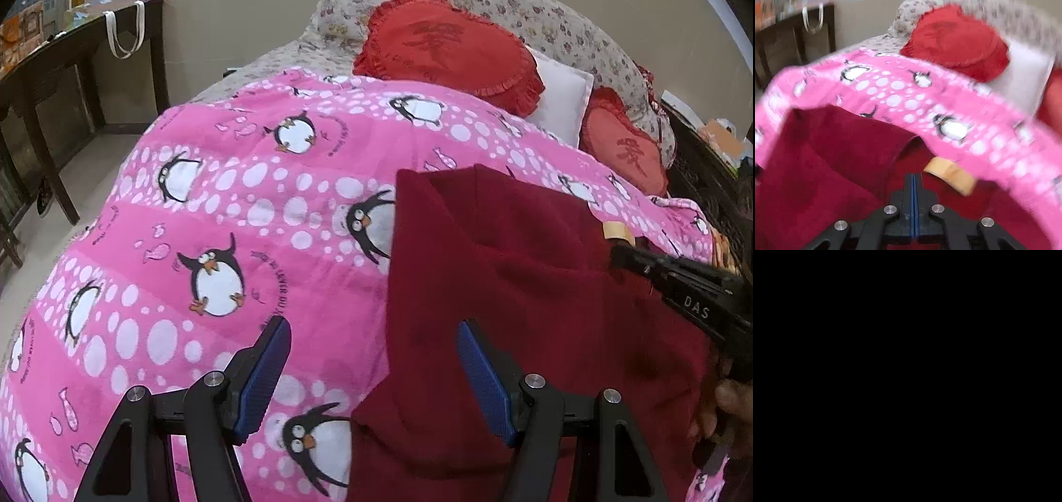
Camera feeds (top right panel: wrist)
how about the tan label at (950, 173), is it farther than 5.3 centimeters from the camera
Yes.
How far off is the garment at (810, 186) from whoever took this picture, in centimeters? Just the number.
14.1
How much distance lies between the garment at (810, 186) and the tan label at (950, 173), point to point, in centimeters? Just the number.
14.8
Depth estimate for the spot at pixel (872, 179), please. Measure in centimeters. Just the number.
13.7
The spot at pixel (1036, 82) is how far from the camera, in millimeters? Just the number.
436
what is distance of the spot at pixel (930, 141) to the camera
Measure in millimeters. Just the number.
177
